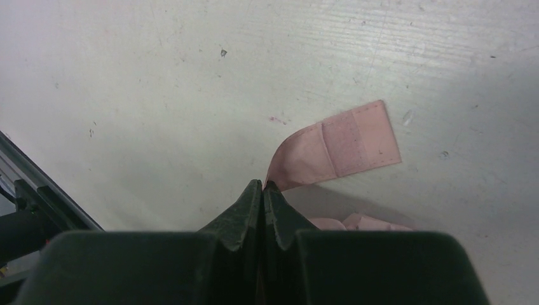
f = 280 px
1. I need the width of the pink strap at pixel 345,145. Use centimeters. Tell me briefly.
In reality, the pink strap at pixel 345,145 is 3.0cm wide.
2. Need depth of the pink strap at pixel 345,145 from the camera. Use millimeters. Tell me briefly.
Along the camera's viewing axis, the pink strap at pixel 345,145 is 140mm out.
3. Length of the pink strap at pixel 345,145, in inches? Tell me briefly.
Measured along its longest side, the pink strap at pixel 345,145 is about 2.7in.
